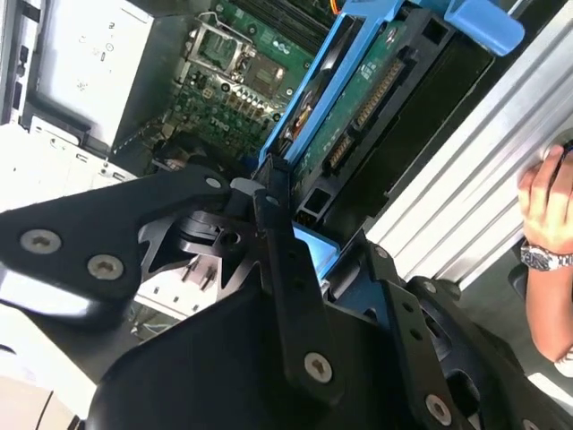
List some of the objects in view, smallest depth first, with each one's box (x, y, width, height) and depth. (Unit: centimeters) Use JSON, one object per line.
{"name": "green circuit board", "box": [292, 22, 114, 171], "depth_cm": 11.6}
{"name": "green circuit board", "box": [168, 1, 145, 158], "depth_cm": 46.2}
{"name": "silver wristwatch", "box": [521, 241, 52, 30], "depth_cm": 52.2}
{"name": "aluminum profile rail", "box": [368, 2, 205, 286], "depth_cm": 53.0}

